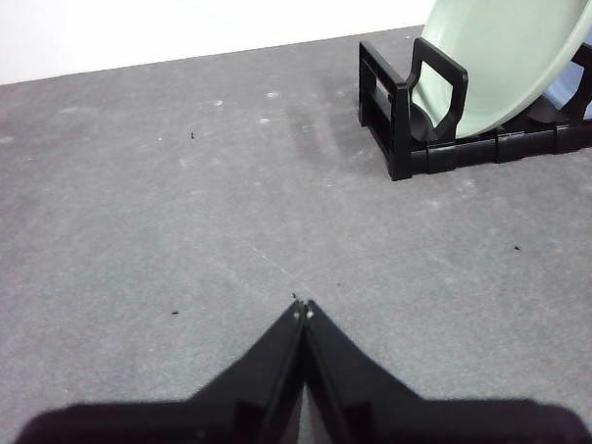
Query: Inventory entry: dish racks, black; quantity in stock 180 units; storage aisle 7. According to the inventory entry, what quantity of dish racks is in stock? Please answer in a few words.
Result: 180 units
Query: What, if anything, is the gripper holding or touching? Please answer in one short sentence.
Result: The gripper does not appear to be holding anything.
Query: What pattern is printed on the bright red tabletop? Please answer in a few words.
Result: The surface is grey, not bright red.
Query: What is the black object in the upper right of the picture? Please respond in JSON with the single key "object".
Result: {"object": "dish rack"}
Query: Distance to the spot at (196, 60) exceeds distance to the spot at (354, 249) by how much? (Unit: centimeters) Number only.
Result: 37.2
